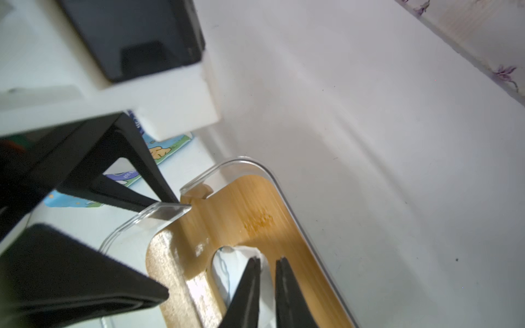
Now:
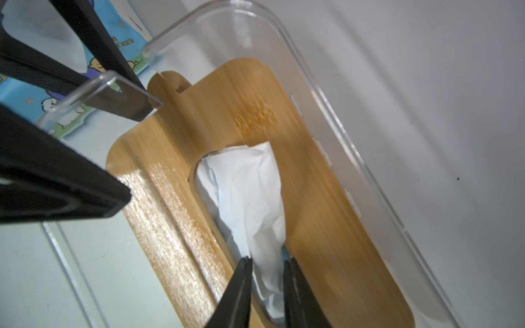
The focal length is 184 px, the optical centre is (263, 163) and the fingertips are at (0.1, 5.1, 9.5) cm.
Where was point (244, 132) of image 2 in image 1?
[250, 233]
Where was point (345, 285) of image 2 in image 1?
out of view
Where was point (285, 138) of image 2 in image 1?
[281, 237]
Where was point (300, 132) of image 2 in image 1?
[293, 233]
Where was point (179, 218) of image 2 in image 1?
[199, 303]
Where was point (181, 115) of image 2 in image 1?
[204, 216]
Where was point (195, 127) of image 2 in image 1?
[213, 226]
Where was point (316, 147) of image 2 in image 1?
[305, 245]
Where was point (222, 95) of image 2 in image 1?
[234, 203]
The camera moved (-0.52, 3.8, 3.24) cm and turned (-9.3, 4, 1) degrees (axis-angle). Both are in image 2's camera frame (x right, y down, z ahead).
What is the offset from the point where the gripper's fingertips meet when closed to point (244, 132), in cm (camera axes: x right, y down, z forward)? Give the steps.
In image 1: (250, 233)
Lens distortion: small, but non-square pixels can throw off triangulation
Estimated depth: about 10.3 cm
Right of the camera = (x - centre x) * depth / focal length = (244 - 263) * 10.3 / 184 = -1.1 cm
Down from the camera = (y - centre y) * depth / focal length = (132 - 163) * 10.3 / 184 = -1.7 cm
Offset = (right, down, depth) - fingertips = (-1.1, -1.7, 10.3) - (0.1, 5.1, 9.5) = (-1.2, -6.8, 0.8) cm
If I closed now, would that point be between the fingertips? no
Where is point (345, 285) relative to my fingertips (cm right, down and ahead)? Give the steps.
In image 1: out of view, so can't triangulate
Estimated depth: about 9.5 cm
Right of the camera: about 4.2 cm
Down from the camera: about 5.9 cm
Offset = (right, down, depth) - fingertips = (4.2, 5.9, 9.5) - (0.1, 5.1, 9.5) = (4.1, 0.8, 0.0) cm
If I closed now, would that point be between the fingertips? maybe
